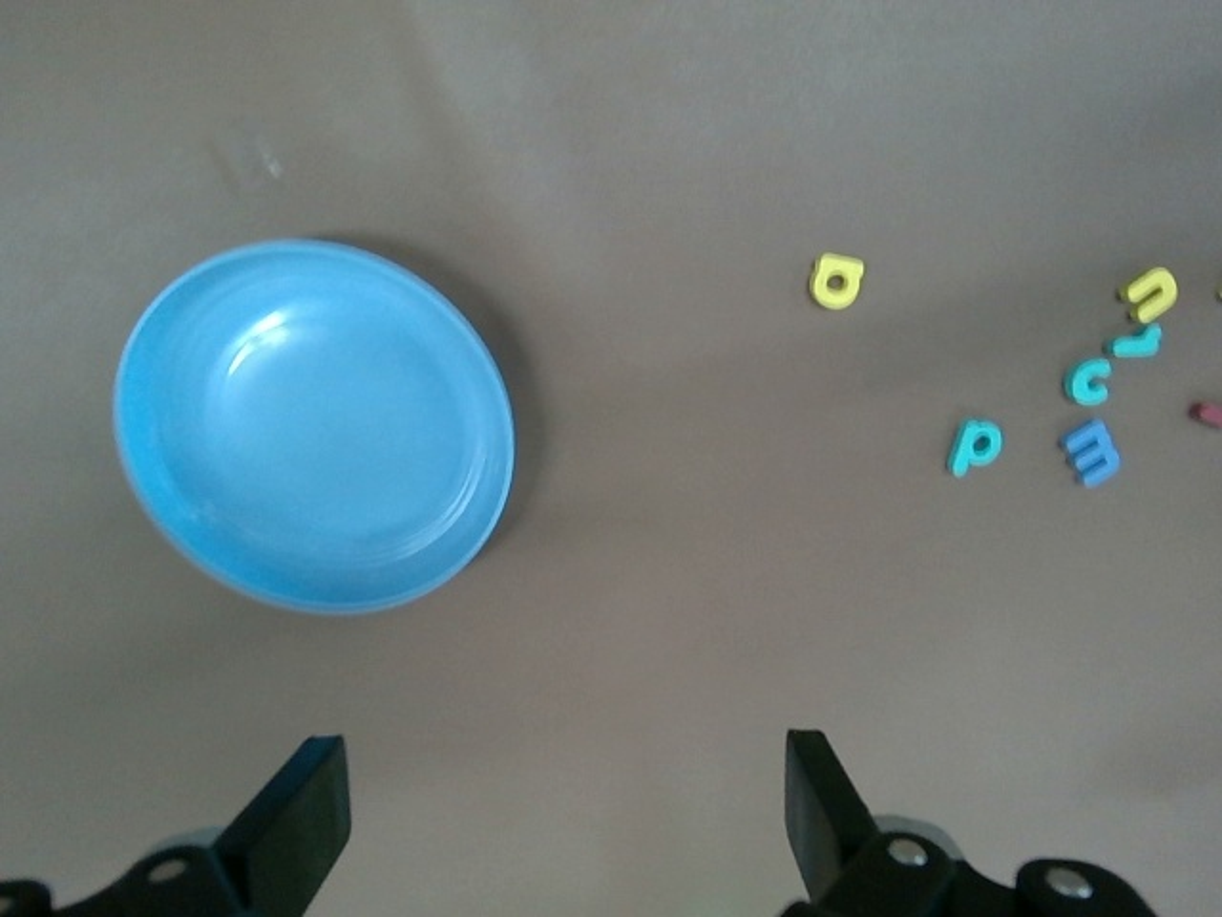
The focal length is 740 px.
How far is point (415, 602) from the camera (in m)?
0.440
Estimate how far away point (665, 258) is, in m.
0.380
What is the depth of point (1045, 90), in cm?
36.4
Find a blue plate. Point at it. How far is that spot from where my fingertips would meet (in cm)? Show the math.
Where the fingertips would meet: at (570, 746), depth ≈ 16.4 cm
Blue plate: at (316, 425), depth ≈ 39.3 cm
Ahead = object depth − fingertip depth = 39.3 − 16.4 = 22.9 cm
Right of the fingertips ≈ -15.0 cm
Down from the fingertips ≈ -8.5 cm
Distance = √(ahead² + right² + down²) = √(22.9² + (-15.0)² + (-8.5)²) = 28.7 cm
